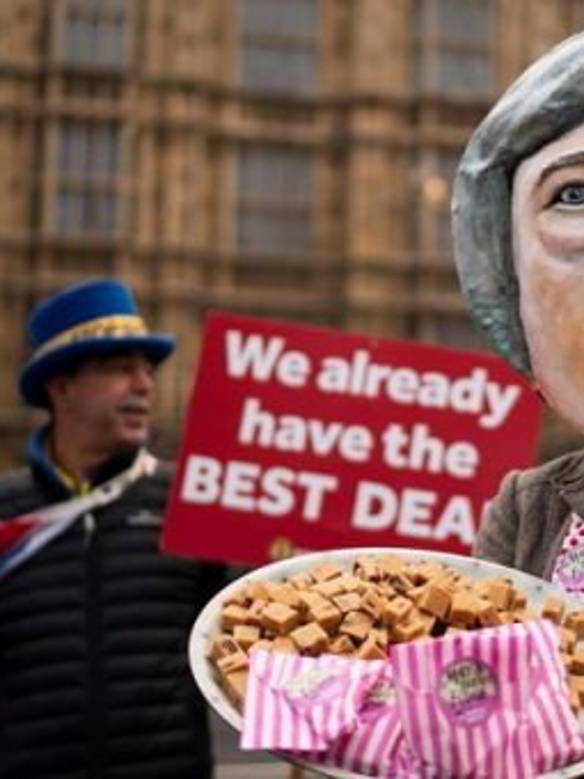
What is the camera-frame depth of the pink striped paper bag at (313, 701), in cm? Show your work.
Edge pixels: (248, 673), (383, 673)
Real size parallel to the image plane ≈ 13.3 cm
Size in the image = 383 - 248 = 135 px
Focal length ≈ 1210 px
Distance from the camera = focal length * real size / size in the image = 1210 * 13.3 / 135 = 119.2 cm
